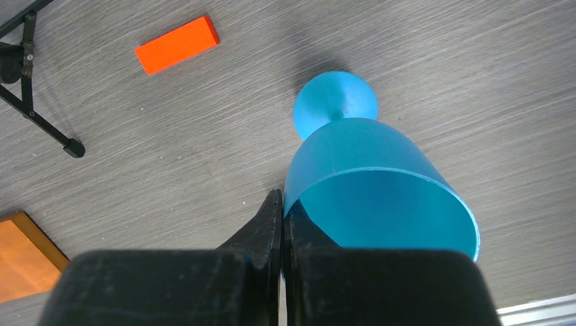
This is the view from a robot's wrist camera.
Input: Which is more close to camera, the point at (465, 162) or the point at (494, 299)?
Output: the point at (465, 162)
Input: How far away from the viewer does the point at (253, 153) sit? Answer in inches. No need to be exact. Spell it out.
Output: thirteen inches
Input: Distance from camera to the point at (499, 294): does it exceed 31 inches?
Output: no
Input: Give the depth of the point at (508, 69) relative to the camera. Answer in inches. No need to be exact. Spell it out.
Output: eleven inches
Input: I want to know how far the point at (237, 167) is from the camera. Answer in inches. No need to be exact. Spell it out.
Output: thirteen inches
